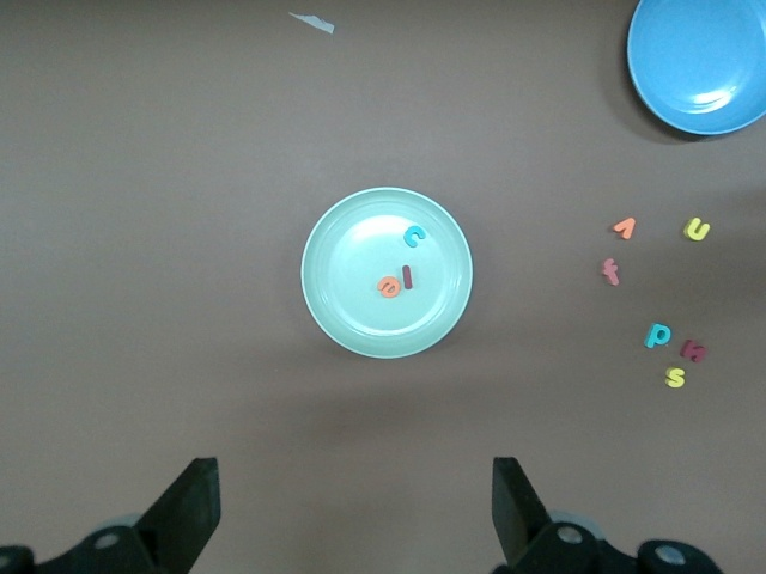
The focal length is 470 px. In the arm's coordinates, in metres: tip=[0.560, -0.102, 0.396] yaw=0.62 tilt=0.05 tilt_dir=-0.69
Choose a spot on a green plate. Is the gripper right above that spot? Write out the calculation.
Green plate: at (360, 311)
Spot straight below the gripper: (374, 300)
Offset right in the image ≈ -0.016 m
Offset up in the image ≈ -0.013 m
Image right, in the arm's axes = (cos(yaw), sin(yaw)) = (cos(0.62), sin(0.62)) = (0.814, 0.581)
Image up, in the arm's axes = (-sin(yaw), cos(yaw)) = (-0.581, 0.814)
Move = offset right * image right + offset up * image up = -0.016 * (0.814, 0.581) + (-0.013) * (-0.581, 0.814) = (-0.005, -0.020) m
Goal = tip + move = (0.560, -0.102) + (-0.005, -0.020) = (0.555, -0.122) m
Distance to move = sqrt((-0.005)^2 + (-0.020)^2) = 0.021 m
Lined up (within 0.02 m)? 0.021 >= 0.02, so no
